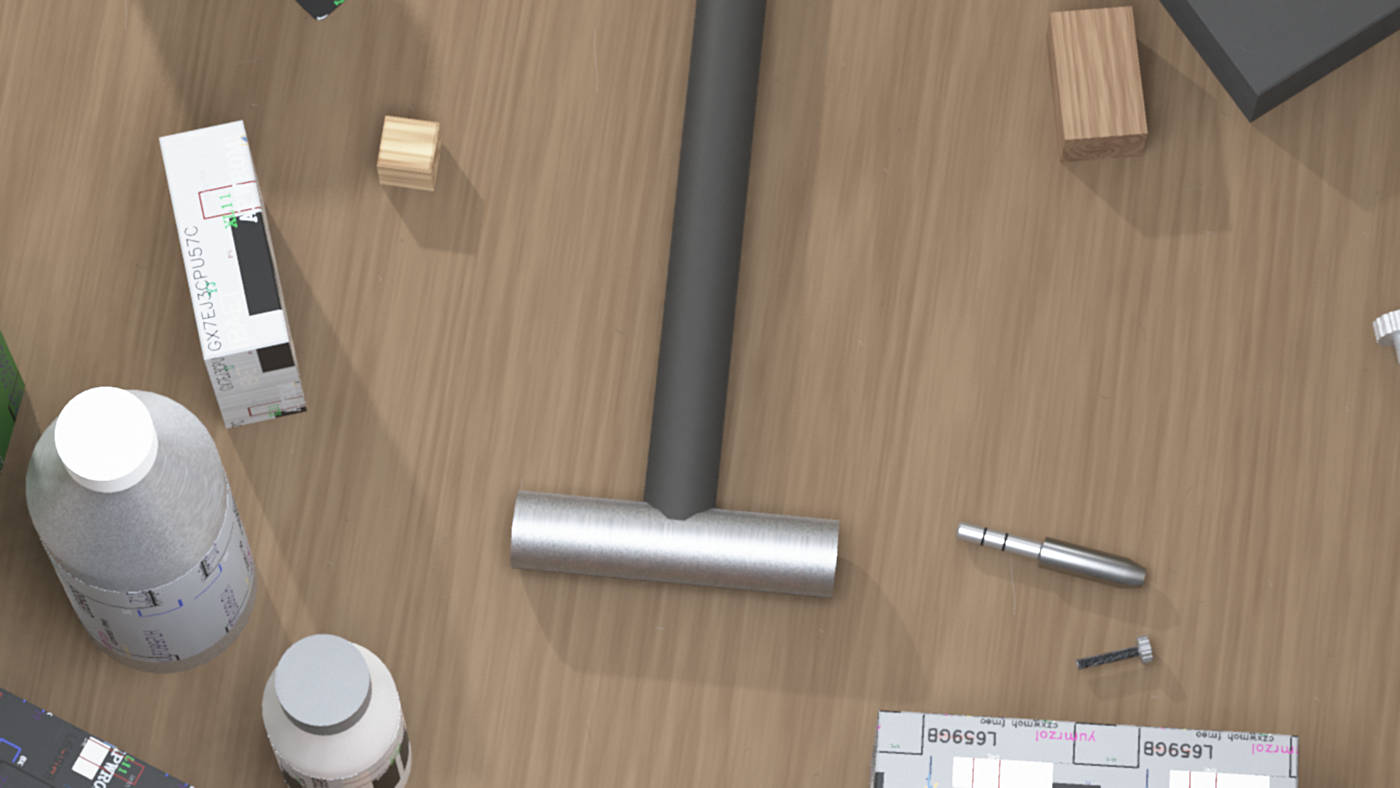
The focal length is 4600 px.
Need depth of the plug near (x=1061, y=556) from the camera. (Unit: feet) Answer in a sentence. Looking through the camera, the plug near (x=1061, y=556) is about 5.1 ft away.
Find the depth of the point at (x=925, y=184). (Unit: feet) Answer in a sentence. From the viewpoint of this photo, the point at (x=925, y=184) is 5.3 ft away.
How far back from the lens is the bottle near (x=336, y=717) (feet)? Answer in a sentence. The estimated depth of the bottle near (x=336, y=717) from the camera is 4.8 ft.
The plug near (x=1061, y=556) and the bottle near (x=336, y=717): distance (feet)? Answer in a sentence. Measured point to point, the plug near (x=1061, y=556) and the bottle near (x=336, y=717) are 0.9 ft apart.
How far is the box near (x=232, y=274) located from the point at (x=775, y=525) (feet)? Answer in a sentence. A string stretched from the box near (x=232, y=274) to the point at (x=775, y=525) would measure 0.7 ft.
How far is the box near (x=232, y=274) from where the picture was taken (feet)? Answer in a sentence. The distance between the lens and the box near (x=232, y=274) is 5.0 ft.
